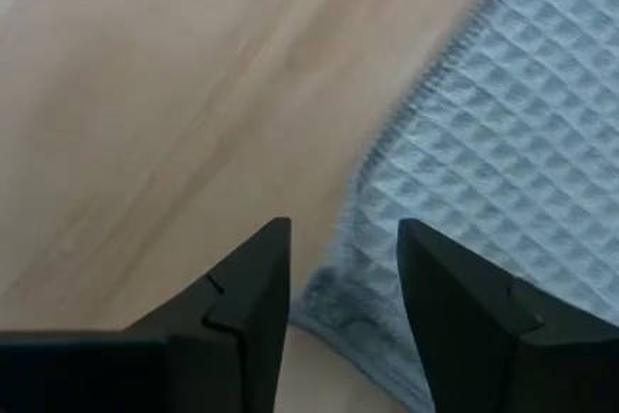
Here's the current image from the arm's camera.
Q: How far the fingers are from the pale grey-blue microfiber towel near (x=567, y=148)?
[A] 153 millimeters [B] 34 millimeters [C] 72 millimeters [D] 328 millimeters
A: C
